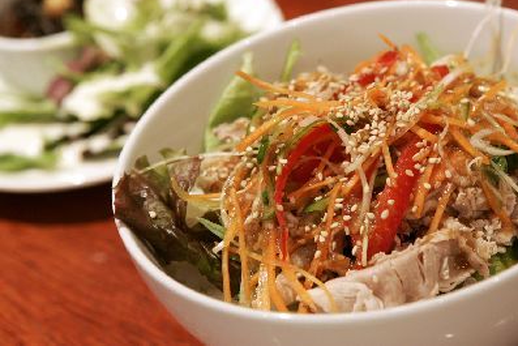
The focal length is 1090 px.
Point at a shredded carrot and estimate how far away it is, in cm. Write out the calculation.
Pixel: (242, 250)
Edges: (234, 189), (247, 303)
Size in pixels = sqrt((247 - 234)^2 + (303 - 189)^2) = 115 px
Physical size ≈ 3.5 cm
Distance = focal length * physical size / size in pixels = 1090 * 3.5 / 115 = 33.2 cm
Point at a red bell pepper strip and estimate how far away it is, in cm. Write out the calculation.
Pixel: (286, 175)
Edges: (283, 259), (319, 125)
Size in pixels = sqrt((319 - 283)^2 + (259 - 125)^2) = 139 px
Physical size ≈ 4.5 cm
Distance = focal length * physical size / size in pixels = 1090 * 4.5 / 139 = 35.3 cm
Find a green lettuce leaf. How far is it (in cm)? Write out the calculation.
Pixel: (232, 103)
Edges: (206, 150), (251, 54)
Size in pixels = sqrt((251 - 206)^2 + (150 - 54)^2) = 106 px
Physical size ≈ 3.9 cm
Distance = focal length * physical size / size in pixels = 1090 * 3.9 / 106 = 40.1 cm
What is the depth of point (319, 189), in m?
0.351
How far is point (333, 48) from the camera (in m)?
0.424
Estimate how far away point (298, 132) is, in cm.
35.2
